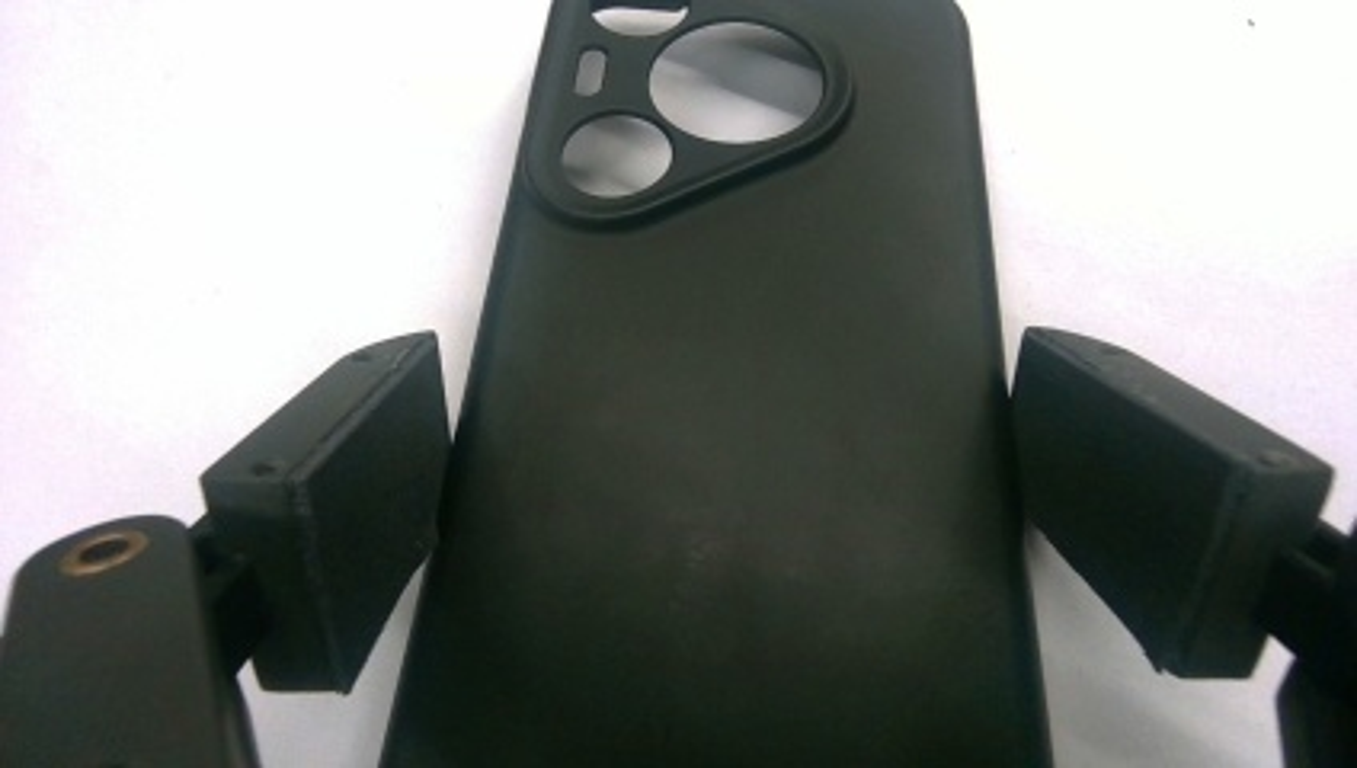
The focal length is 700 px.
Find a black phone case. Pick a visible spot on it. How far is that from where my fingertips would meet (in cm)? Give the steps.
Where the fingertips would meet: pixel (732, 424), depth ≈ 11.2 cm
Black phone case: pixel (728, 580), depth ≈ 7.8 cm
Ahead = object depth − fingertip depth = 7.8 − 11.2 = -3.4 cm
Right of the fingertips ≈ -0.3 cm
Down from the fingertips ≈ 1.6 cm
Straight-line distance = √(ahead² + right² + down²) = √((-3.4)² + (-0.3)² + 1.6²) = 3.8 cm
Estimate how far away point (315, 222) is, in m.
0.126
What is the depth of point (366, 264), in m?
0.122
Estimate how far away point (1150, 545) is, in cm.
6.8
